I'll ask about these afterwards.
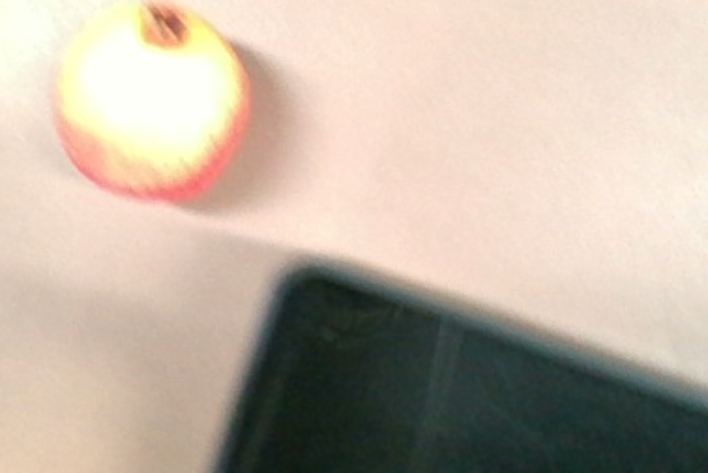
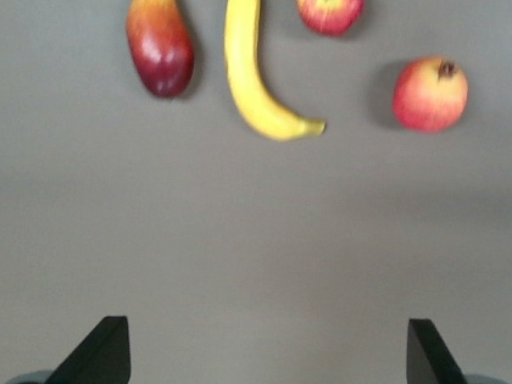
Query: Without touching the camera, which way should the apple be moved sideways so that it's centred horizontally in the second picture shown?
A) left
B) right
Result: A)
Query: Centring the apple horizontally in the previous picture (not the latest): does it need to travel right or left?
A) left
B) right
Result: B)
